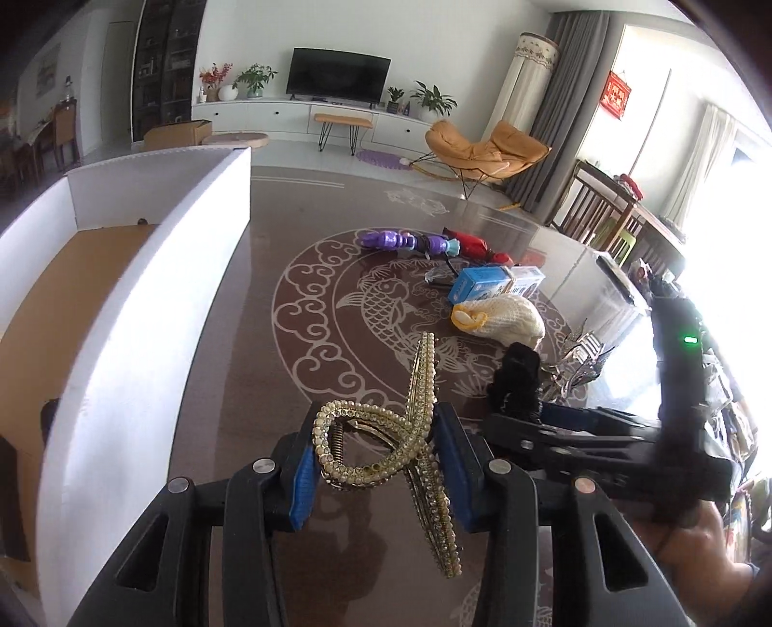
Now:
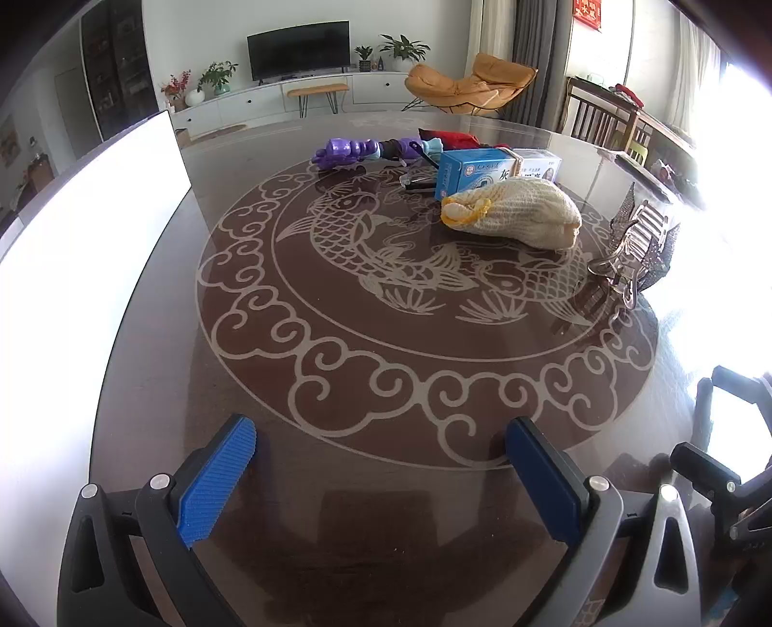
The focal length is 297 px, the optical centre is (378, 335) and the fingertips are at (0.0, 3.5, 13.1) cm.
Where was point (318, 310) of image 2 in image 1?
[369, 370]
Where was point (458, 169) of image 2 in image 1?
[470, 285]
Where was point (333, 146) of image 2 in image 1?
[385, 238]
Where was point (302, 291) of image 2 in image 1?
[357, 353]
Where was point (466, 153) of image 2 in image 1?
[478, 272]
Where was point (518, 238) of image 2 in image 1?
[498, 340]
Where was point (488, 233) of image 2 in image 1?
[480, 335]
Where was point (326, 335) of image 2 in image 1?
[375, 388]
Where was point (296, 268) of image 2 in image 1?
[352, 335]
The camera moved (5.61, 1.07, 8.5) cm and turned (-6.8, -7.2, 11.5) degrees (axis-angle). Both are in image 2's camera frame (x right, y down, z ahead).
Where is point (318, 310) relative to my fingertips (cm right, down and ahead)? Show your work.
In image 1: (369, 370)
Lens distortion: small
With the camera's turn undone = (369, 370) rotated by (6.8, 7.2, -11.5) degrees = (410, 332)
Parallax in x = 410 − 318 = 92 px
Pixels from centre = 410 − 378 = 32 px
Depth = (focal length × move right − pixels from centre × move ahead) / parallax = (297 × 5.61 − 32 × 8.5) / 92 = (1666.17 − 272) / 92 = 1394.17 / 92 = 15.2 cm
Right of the camera = (x − centre x) × depth / focal length = (318 − 378) × 15.2 / 297 = -3.1 cm
Down from the camera = (y − centre y) × depth / focal length = (310 − 335) × 15.2 / 297 = -1.3 cm
Offset = (right, down, depth) − fingertips = (-3.1, -1.3, 15.2) − (0.0, 3.5, 13.1) = (-3.1, -4.8, 2.1) cm
Between the fingers? no
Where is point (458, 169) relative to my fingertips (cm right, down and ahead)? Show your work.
In image 1: (470, 285)
Lens distortion: too large to triangulate
Depth by eye ≈ 17.1 cm
Right of the camera ≈ 5.3 cm
Down from the camera ≈ -11.1 cm
Offset = (right, down, depth) − fingertips = (5.3, -11.1, 17.1) − (0.0, 3.5, 13.1) = (5.3, -14.6, 4.0) cm
Between the fingers? no
